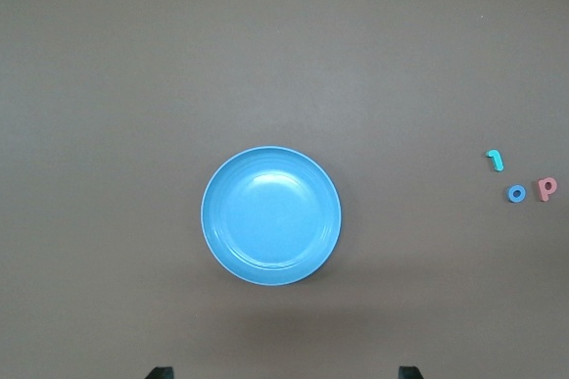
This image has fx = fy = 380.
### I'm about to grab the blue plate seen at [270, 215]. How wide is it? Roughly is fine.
8 in

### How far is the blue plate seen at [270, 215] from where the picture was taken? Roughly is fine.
22 in

